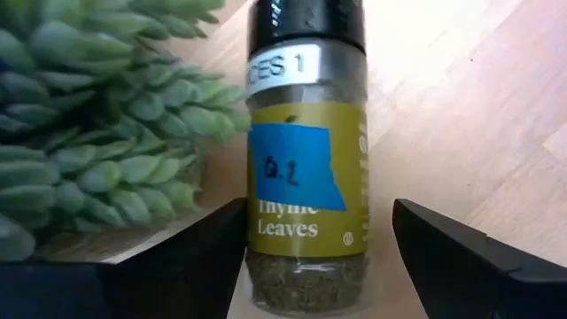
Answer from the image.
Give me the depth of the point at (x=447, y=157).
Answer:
It's 12.3 centimetres away.
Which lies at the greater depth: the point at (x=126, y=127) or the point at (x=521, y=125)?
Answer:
That's the point at (x=521, y=125).
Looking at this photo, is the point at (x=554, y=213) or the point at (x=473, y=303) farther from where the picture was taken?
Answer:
The point at (x=554, y=213) is more distant.
